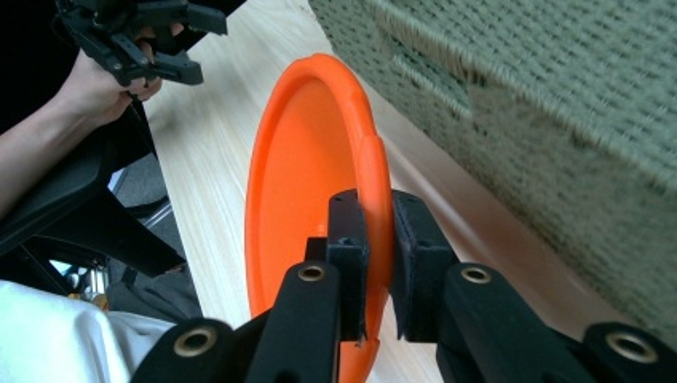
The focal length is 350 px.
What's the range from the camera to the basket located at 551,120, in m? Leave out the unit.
0.135
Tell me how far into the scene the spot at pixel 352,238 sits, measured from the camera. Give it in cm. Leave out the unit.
7.7
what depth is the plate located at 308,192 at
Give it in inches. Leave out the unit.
7.9
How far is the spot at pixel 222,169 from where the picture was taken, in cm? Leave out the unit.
38.1
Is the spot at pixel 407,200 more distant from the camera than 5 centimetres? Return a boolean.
true
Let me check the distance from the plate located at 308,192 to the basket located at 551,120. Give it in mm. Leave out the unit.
123
